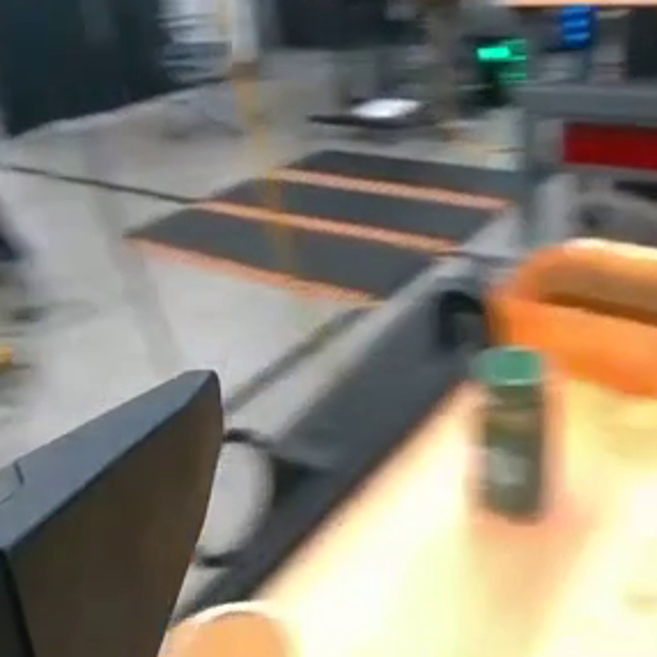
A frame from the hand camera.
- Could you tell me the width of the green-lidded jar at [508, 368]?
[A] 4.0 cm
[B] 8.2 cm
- A
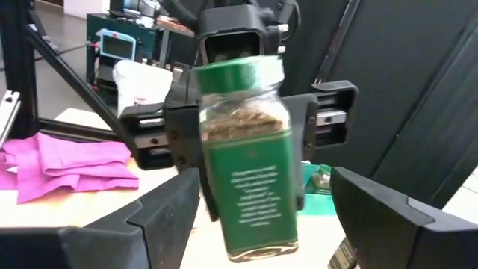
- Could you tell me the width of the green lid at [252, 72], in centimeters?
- 1.4 cm
